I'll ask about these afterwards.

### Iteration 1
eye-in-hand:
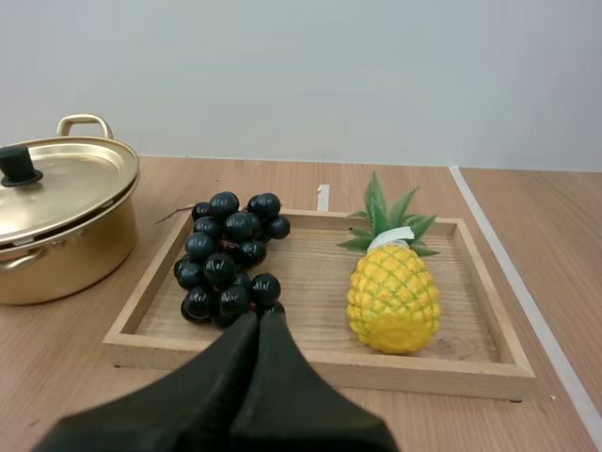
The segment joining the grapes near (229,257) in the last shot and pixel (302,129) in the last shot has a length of 26.4 centimetres.

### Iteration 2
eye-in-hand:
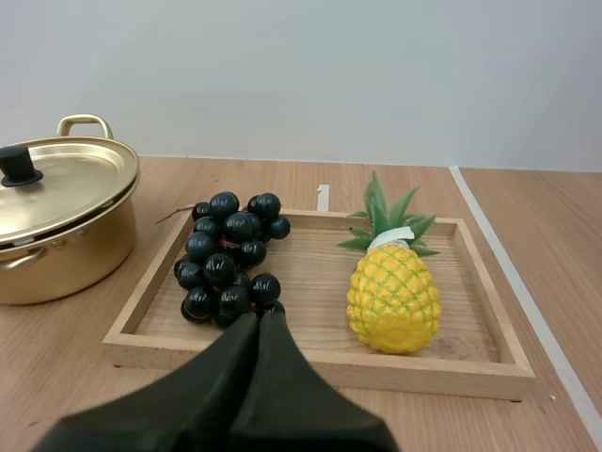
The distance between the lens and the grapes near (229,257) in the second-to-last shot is 24.0 centimetres.
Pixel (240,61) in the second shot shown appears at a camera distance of 41.3 centimetres.
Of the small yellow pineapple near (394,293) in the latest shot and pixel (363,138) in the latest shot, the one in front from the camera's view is the small yellow pineapple near (394,293) in the latest shot.
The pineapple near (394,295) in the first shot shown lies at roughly 20.7 centimetres from the camera.
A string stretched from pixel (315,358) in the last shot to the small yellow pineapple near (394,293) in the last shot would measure 6.1 centimetres.
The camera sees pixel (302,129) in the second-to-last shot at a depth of 45.6 centimetres.
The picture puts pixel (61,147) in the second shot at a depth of 34.1 centimetres.
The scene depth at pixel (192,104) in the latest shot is 44.9 centimetres.
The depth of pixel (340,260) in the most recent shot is 31.2 centimetres.
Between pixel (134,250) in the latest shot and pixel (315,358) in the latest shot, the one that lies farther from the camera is pixel (134,250) in the latest shot.
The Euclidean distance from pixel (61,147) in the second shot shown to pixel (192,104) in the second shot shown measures 16.1 centimetres.
